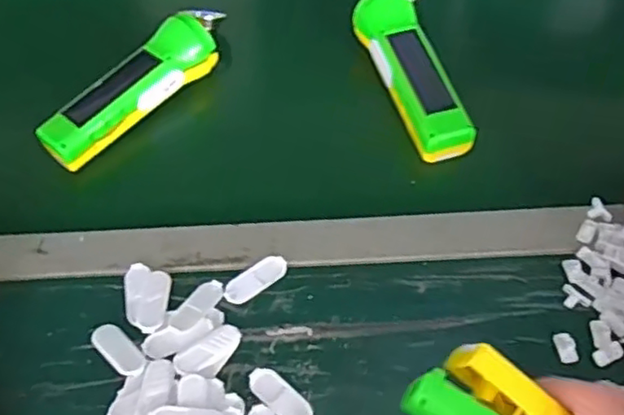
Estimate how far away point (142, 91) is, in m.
0.54
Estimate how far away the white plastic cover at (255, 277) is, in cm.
47.8
